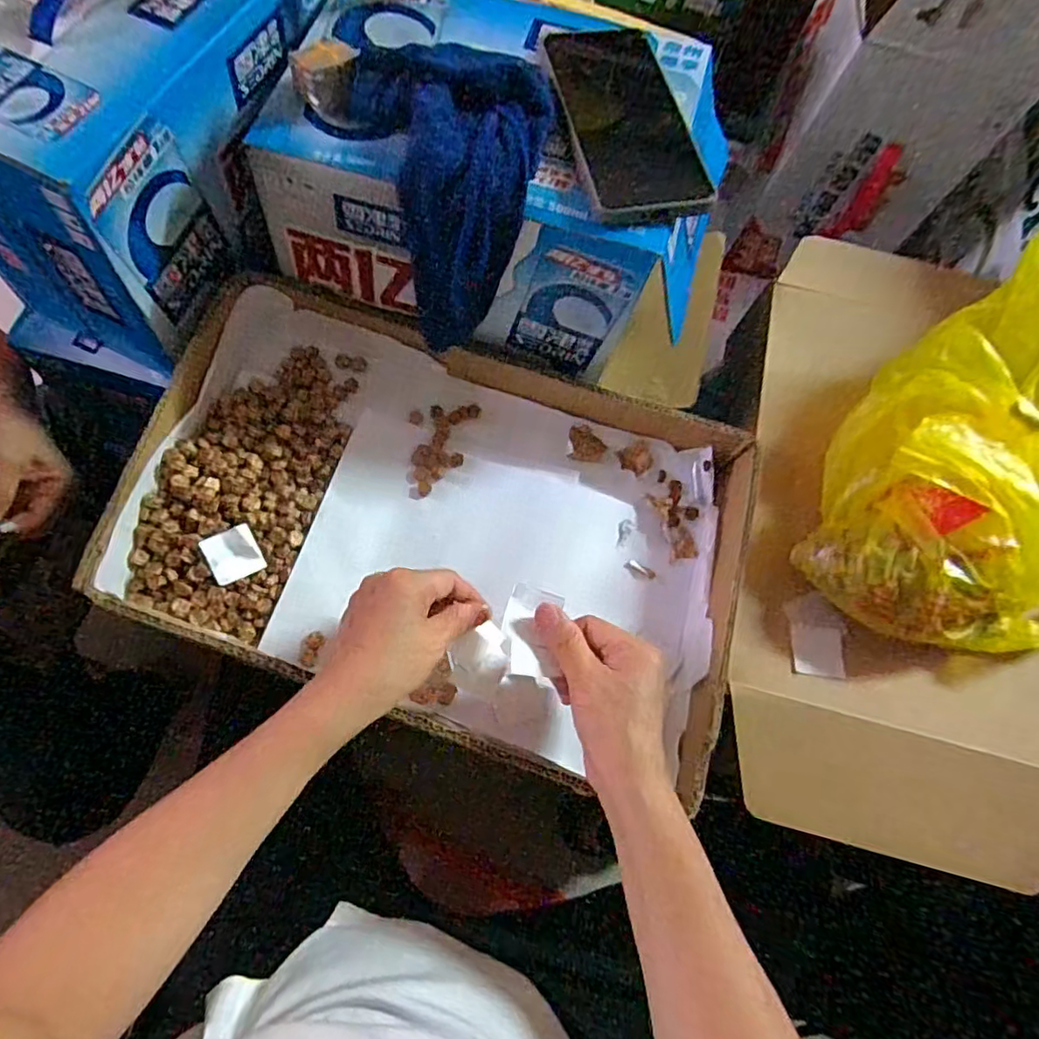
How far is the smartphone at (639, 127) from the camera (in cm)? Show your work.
Opposite edges: (583, 32), (665, 222)
Physical span across the line of sight: about 13.3 cm
Span in pixels = sqrt((665 - 583)^2 + (222 - 32)^2) = 207 px
Focal length: about 610 px
Depth = focal length * physical span / span in pixels = 610 * 13.3 / 207 = 39.2 cm
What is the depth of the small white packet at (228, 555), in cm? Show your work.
Opposite edges: (207, 567), (258, 544)
Physical span across the line of sight: about 3.9 cm
Span in pixels = sqrt((258 - 207)^2 + (567 - 544)^2) = 56 px
Depth = focal length * physical span / span in pixels = 610 * 3.9 / 56 = 42.5 cm
